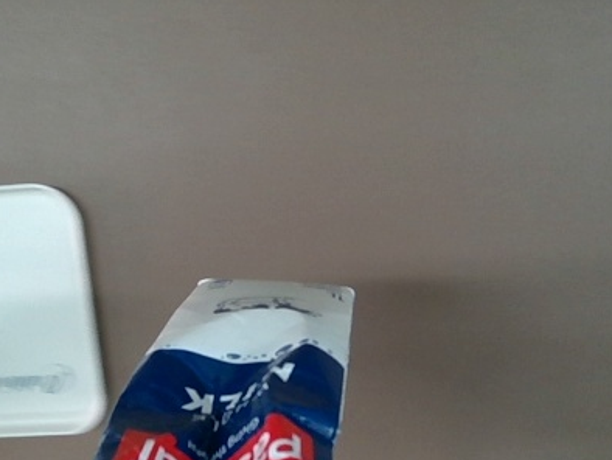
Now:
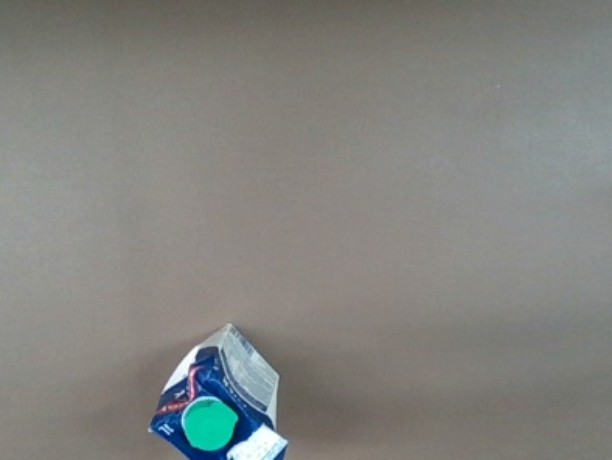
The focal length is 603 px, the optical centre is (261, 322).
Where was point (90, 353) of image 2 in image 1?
[413, 211]
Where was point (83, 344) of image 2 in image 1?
[406, 200]
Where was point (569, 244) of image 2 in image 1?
out of view
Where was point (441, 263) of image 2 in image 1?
out of view
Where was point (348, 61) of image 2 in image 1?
out of view
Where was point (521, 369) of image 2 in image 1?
out of view
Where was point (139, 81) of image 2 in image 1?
out of view
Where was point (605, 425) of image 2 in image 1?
out of view
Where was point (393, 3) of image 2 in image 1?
out of view
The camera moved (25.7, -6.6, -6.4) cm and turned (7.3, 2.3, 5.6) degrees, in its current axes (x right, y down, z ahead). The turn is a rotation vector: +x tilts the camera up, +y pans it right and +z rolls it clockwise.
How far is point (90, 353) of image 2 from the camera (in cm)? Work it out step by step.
Match in image 1: (413, 211)
Lens distortion: small
With the camera's turn undone = (413, 211) rotated by (-7.3, -2.3, -5.6) degrees = (378, 277)
Parallax in x = 378 - 90 = 288 px
Pixels from centre = 378 - 261 = 117 px
Depth = (focal length * move right - pixels from centre * move ahead) / parallax = (603 * 25.7 - 117 * (-6.4)) / 288 = (15497.1 - (-748.8)) / 288 = 16245.9 / 288 = 56.4 cm
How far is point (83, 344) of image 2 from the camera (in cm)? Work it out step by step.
Match in image 1: (406, 200)
Lens distortion: small
With the camera's turn undone = (406, 200) rotated by (-7.3, -2.3, -5.6) degrees = (370, 267)
Parallax in x = 370 - 83 = 287 px
Pixels from centre = 370 - 261 = 109 px
Depth = (focal length * move right - pixels from centre * move ahead) / parallax = (603 * 25.7 - 109 * (-6.4)) / 287 = (15497.1 - (-697.6)) / 287 = 16194.7 / 287 = 56.4 cm
